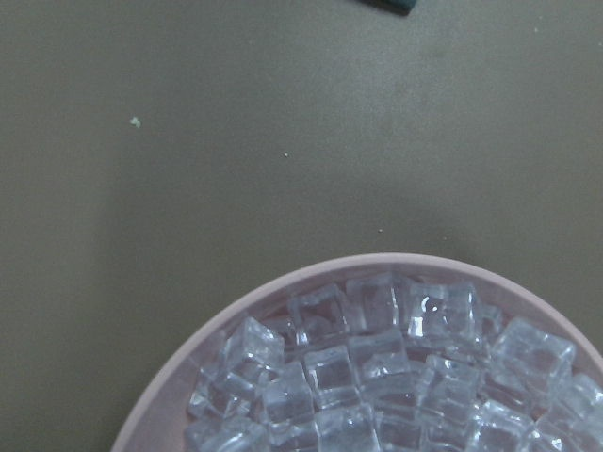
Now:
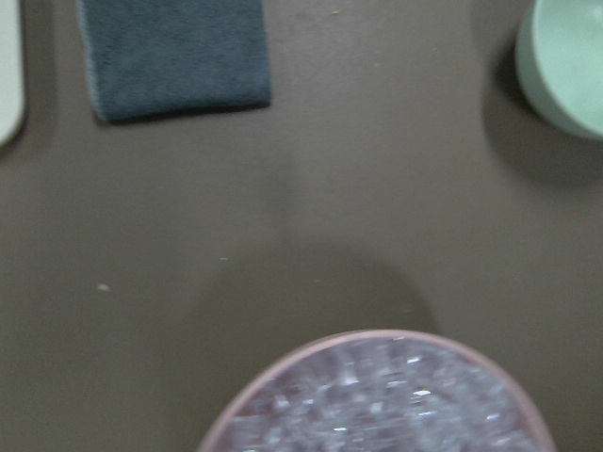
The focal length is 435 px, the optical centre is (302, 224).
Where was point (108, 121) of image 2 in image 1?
out of view
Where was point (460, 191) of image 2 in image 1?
[576, 205]
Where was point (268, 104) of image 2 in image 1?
[406, 12]
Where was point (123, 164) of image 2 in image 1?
[224, 0]
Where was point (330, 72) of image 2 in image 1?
[487, 13]
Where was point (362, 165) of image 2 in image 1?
[482, 126]
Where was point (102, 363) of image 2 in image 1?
[90, 207]
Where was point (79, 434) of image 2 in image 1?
[21, 279]
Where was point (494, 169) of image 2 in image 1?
out of view
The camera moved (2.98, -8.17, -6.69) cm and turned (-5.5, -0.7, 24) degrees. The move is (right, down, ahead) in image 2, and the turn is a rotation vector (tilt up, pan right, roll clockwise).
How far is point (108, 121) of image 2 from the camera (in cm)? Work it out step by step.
Same point in image 1: out of view, so can't triangulate
Depth by eye ≈ 30.8 cm
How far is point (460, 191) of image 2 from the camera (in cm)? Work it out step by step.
Same point in image 1: (576, 205)
Lens distortion: small
With the camera's turn undone = (576, 205) rotated by (5.5, 0.7, -24) degrees = (548, 49)
Shift in y = 49 - 191 = -142 px
Pixels from centre = 49 - 224 = -175 px
Depth = (focal length · move down - pixels from centre · move ahead) / shift = (435 · (-8.17) - (-175) · (-6.69)) / (-142) = (-3553.95 - 1170.75) / (-142) = -4724.7 / (-142) = 33.3 cm
